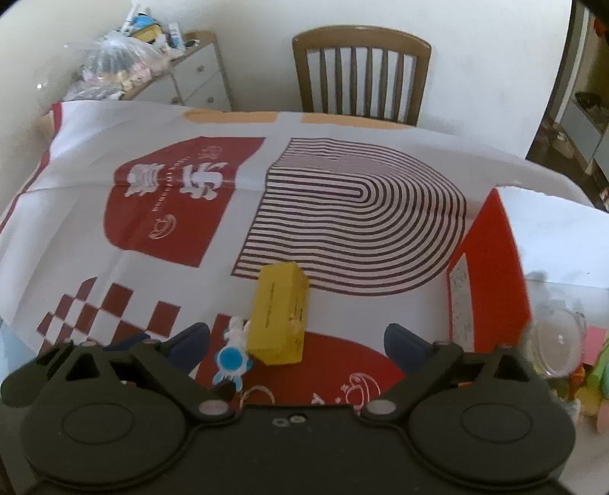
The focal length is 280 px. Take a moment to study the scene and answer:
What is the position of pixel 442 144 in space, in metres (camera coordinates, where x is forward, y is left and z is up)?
(0.335, -0.201, 0.162)

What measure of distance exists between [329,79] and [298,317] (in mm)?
953

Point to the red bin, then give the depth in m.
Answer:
(491, 267), 0.148 m

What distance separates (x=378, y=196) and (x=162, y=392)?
0.871 feet

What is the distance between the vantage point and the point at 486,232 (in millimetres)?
158

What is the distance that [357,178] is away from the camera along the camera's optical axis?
0.950ft

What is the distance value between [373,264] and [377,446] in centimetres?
21.2

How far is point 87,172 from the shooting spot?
399mm

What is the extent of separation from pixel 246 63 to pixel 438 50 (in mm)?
710

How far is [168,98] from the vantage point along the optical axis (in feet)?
2.25

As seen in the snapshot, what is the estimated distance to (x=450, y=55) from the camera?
67.0 centimetres

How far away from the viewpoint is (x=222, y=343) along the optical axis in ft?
0.74

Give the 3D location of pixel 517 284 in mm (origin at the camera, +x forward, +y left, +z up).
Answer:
(117, -116, -13)

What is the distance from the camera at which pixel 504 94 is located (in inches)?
27.57

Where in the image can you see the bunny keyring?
[232, 354]

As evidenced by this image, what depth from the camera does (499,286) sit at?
0.445ft

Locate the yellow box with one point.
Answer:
(280, 314)

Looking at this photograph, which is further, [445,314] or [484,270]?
[445,314]

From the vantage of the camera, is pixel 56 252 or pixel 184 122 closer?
pixel 56 252

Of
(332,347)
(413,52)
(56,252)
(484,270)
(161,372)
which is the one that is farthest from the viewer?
(413,52)
